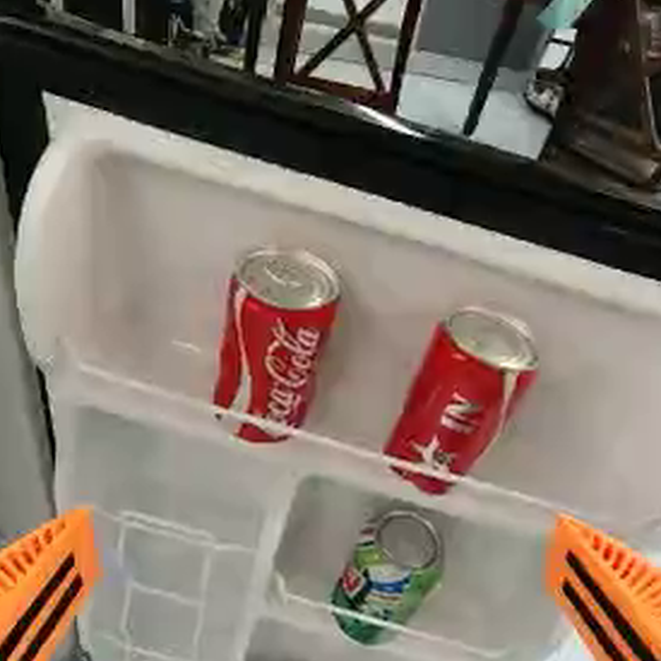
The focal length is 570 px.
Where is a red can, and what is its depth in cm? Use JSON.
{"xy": [277, 347], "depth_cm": 29.1}
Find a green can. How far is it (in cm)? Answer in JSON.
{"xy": [390, 578], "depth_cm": 41.0}
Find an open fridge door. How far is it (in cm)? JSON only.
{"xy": [402, 159], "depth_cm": 27.9}
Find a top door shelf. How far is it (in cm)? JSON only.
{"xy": [630, 378], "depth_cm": 33.3}
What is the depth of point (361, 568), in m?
0.426
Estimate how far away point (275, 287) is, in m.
0.287
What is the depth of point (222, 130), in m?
0.284
